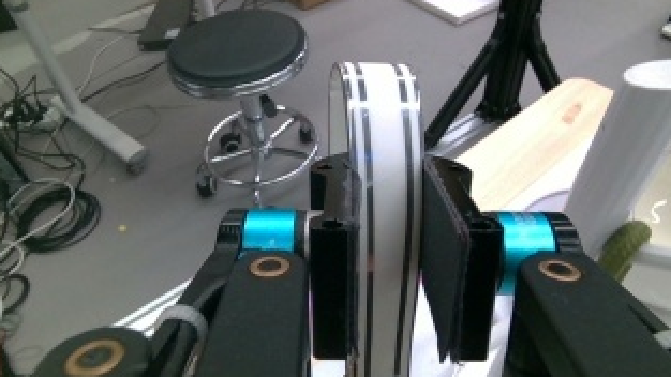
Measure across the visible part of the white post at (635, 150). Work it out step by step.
True size ≈ 2.0 cm
Edge pixels: (599, 128), (657, 164)
Size in pixels = √((657 - 599)² + (164 - 128)²) = 68 px
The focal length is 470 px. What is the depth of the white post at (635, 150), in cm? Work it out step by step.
Distance from the camera = focal length · true size / size in pixels = 470 · 2.0 / 68 = 13.8 cm
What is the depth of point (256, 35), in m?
1.071
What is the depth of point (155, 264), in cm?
116.1
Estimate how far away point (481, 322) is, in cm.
7.8
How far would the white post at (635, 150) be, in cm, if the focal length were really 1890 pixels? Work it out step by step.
Distance from the camera = focal length · true size / size in pixels = 1890 · 2.0 / 68 = 55.6 cm
